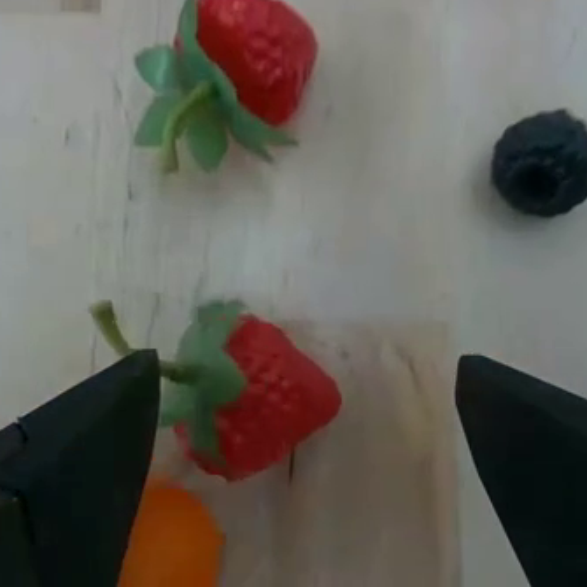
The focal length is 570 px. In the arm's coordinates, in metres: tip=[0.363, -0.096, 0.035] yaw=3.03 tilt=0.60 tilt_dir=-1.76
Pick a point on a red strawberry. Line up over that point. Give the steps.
Red strawberry: at (251, 402)
Going straight down, the gripper lands at: (309, 376)
Error right in the image ~ -0.011 m
Error up in the image ~ -0.005 m
Image right, in the arm's axes = (cos(yaw), sin(yaw)) = (cos(3.03), sin(3.03)) = (-0.994, 0.111)
Image up, in the arm's axes = (-sin(yaw), cos(yaw)) = (-0.111, -0.994)
Move = error right * image right + error up * image up = -0.011 * (-0.994, 0.111) + (-0.005) * (-0.111, -0.994) = (0.011, 0.004) m
Goal = tip + move = (0.363, -0.096) + (0.011, 0.004) = (0.374, -0.092) m
Distance to move = sqrt(0.011**2 + 0.004**2) = 0.012 m
Lined up to begin with (within 0.02 m)? 0.012 < 0.02, so yes
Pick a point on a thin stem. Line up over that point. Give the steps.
Thin stem: at (202, 93)
Going straight down, the gripper lands at: (309, 376)
Error right in the image ~ -0.022 m
Error up in the image ~ 0.056 m
Image right, in the arm's axes = (cos(yaw), sin(yaw)) = (cos(3.03), sin(3.03)) = (-0.994, 0.111)
Image up, in the arm's axes = (-sin(yaw), cos(yaw)) = (-0.111, -0.994)
Move = error right * image right + error up * image up = -0.022 * (-0.994, 0.111) + 0.056 * (-0.111, -0.994) = (0.016, -0.058) m
Goal = tip + move = (0.363, -0.096) + (0.016, -0.058) = (0.379, -0.154) m
Distance to move = sqrt(0.016**2 + (-0.058)**2) = 0.060 m
Lined up to begin with (within 0.02 m)? 0.060 >= 0.02, so no
